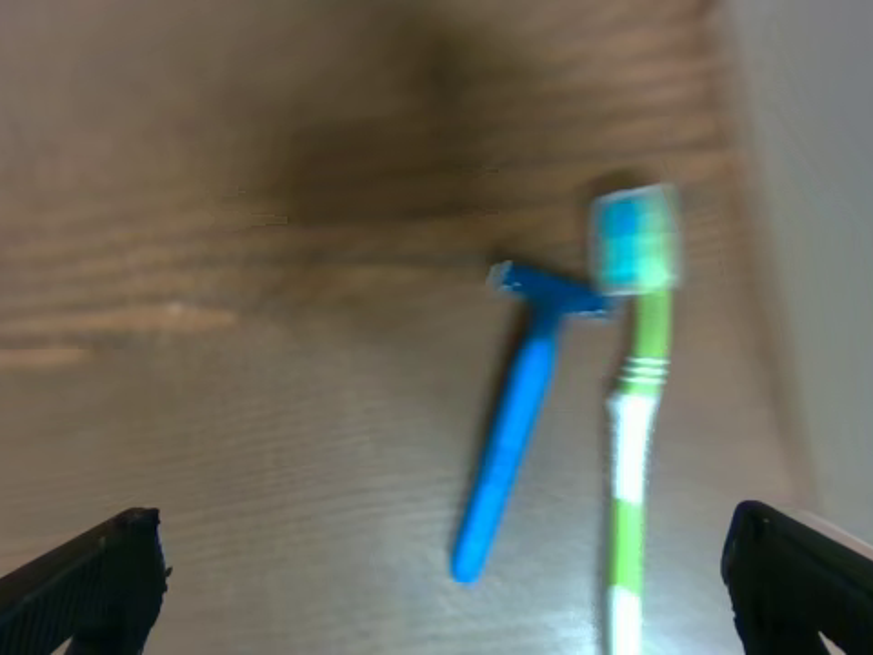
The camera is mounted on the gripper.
Along the tool axis, the toothbrush located at (635, 215) sits beyond the tool tip by 12.8 centimetres.
To reach the toothbrush located at (635, 215), the hand has to go right.
Lining my fingers up with the blue razor takes a sideways move of 4.6 centimetres right.
The gripper's remaining advance to be level with the blue razor is 12.4 centimetres.
